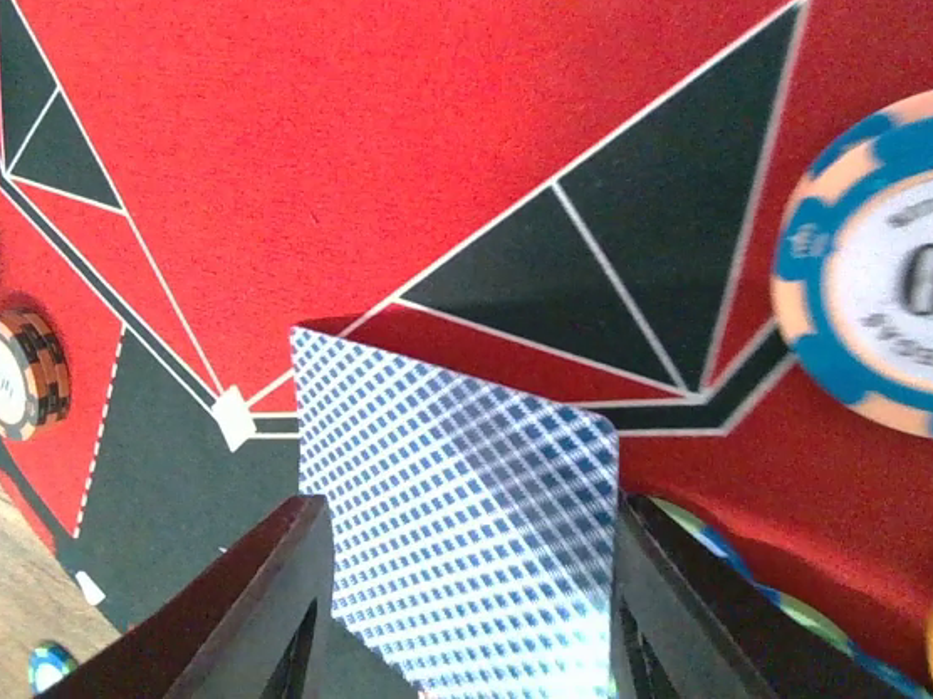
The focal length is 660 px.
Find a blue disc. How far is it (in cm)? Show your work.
Location: (885, 255)
Edge pixels: (883, 133), (883, 423)
Span in the image = 423 − 133 = 290 px
Physical span ≈ 3.7 cm
Depth = focal length × physical span / span in the image = 660 × 3.7 / 290 = 8.4 cm
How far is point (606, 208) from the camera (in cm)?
10.4
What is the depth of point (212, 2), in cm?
14.0
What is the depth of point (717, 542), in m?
0.103
